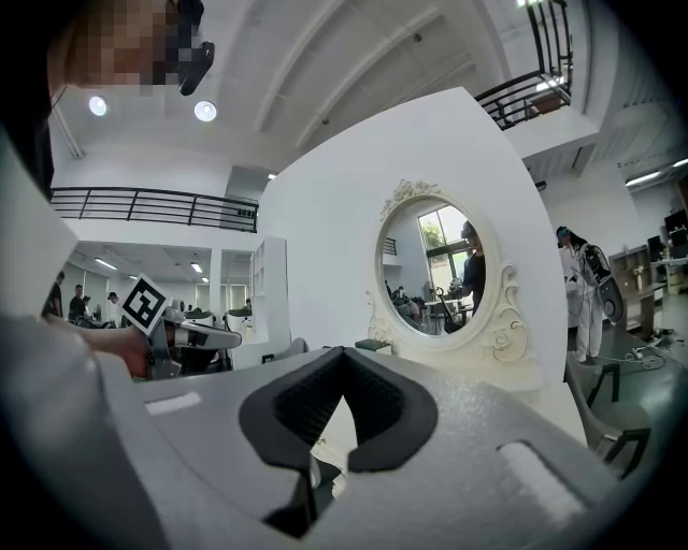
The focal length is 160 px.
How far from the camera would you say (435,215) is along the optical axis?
0.555 metres

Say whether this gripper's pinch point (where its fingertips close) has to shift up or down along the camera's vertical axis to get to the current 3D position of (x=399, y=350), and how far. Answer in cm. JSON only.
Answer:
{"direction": "down", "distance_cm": 28.7}

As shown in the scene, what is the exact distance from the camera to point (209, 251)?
2859 mm

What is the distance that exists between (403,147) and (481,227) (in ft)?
1.705

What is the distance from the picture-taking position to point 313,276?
1237mm

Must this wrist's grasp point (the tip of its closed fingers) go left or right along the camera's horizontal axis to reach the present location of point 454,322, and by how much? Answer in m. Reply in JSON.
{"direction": "right", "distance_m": 0.393}

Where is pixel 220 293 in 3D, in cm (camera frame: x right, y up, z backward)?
(-239.5, -43.3, -270.4)

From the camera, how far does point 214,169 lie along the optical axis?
9.815 feet

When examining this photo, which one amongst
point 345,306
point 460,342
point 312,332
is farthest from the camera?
point 312,332

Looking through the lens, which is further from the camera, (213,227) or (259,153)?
(259,153)

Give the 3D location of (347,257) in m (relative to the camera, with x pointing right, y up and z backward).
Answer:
(0.019, 0.082, -0.928)

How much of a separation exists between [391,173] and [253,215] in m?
3.743

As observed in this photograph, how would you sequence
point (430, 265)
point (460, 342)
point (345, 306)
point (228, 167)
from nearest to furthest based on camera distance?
point (460, 342), point (430, 265), point (345, 306), point (228, 167)

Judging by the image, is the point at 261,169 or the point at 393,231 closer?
the point at 393,231

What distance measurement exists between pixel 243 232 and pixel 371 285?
341.1 centimetres

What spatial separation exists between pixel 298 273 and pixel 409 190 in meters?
1.154

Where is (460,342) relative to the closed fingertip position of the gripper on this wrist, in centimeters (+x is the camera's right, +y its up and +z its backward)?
(40.0, -18.7, -35.1)

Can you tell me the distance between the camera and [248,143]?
3477mm

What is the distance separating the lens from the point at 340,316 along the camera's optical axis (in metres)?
0.971

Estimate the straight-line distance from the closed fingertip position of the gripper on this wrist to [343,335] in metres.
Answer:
0.900

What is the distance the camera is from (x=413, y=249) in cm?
64.0

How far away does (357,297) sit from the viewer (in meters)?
0.856

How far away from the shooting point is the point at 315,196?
1279mm

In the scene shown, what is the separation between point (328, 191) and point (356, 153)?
0.338 metres

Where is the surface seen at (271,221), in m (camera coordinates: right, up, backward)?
(-1.128, 0.770, -2.337)

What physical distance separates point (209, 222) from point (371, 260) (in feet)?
12.474

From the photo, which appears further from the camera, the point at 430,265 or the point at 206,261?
the point at 206,261
